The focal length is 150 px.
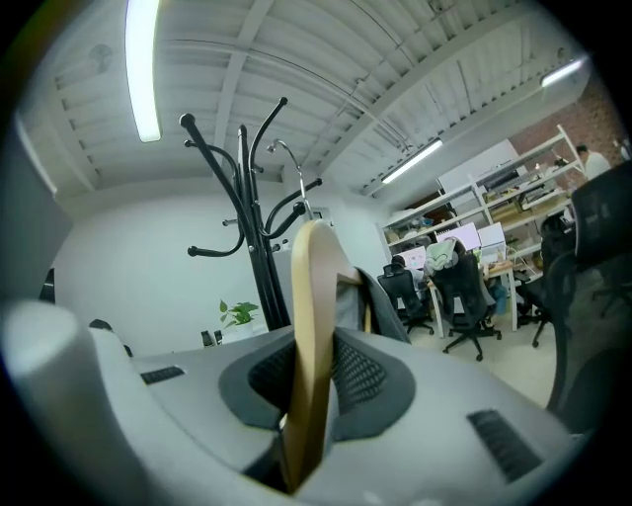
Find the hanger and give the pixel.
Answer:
(314, 287)

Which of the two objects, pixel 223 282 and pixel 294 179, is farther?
pixel 294 179

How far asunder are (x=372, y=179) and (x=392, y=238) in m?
1.350

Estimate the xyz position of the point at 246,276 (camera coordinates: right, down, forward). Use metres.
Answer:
(-0.748, 0.262, 1.453)

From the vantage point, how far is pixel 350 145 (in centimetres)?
167.5

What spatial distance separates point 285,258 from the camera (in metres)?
1.174

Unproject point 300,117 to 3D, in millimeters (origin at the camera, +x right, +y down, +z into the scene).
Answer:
(-192, -1465, 1300)

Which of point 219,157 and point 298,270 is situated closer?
point 298,270

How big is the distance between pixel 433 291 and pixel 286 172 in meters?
2.425

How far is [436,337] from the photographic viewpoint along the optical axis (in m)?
1.454

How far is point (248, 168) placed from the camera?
1.041 ft

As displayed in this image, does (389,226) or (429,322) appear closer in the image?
(429,322)

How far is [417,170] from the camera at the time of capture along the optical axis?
261.3cm

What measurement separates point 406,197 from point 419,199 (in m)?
0.717

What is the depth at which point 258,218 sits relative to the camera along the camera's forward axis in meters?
0.282

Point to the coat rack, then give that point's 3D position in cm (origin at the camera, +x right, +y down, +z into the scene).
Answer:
(253, 227), at (-12.6, -4.5, 27.3)

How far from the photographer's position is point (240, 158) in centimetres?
31.9

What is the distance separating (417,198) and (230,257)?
14.443ft

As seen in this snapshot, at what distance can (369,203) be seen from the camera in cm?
320.8
